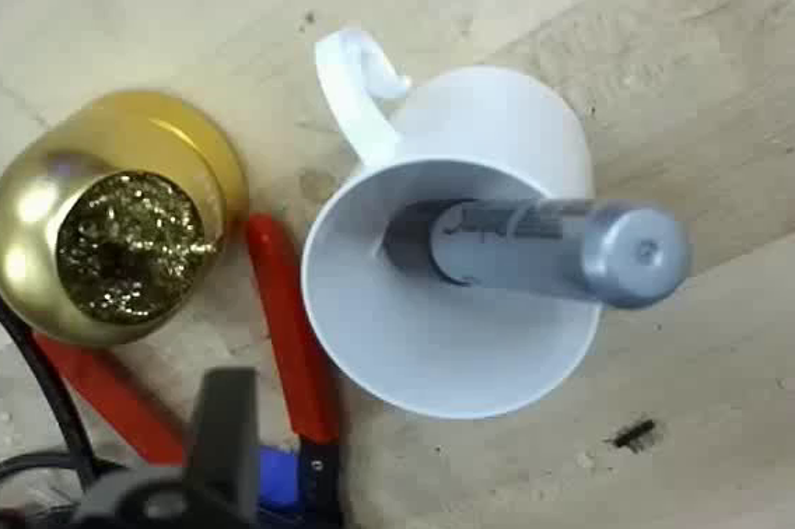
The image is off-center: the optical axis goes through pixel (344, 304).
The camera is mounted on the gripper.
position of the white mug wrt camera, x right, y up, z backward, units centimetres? (2.9, -1.3, -26.3)
